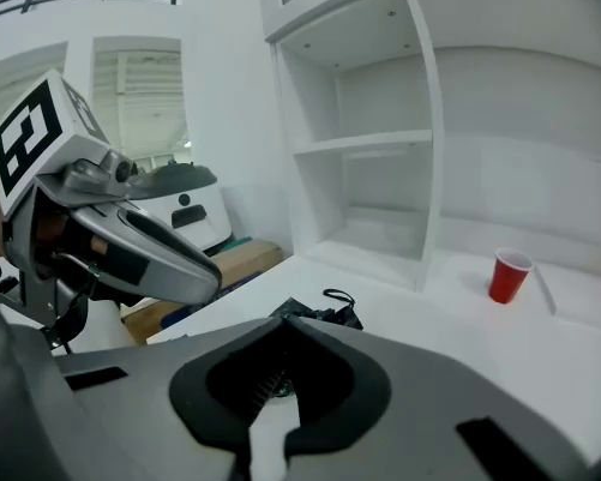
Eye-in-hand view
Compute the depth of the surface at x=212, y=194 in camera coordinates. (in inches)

33.3

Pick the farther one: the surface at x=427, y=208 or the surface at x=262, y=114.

surface at x=262, y=114

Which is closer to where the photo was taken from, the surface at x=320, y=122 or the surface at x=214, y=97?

surface at x=320, y=122

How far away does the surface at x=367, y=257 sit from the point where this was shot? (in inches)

16.7

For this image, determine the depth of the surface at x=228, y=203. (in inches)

39.6

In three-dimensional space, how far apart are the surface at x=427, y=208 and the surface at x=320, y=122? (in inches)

14.2

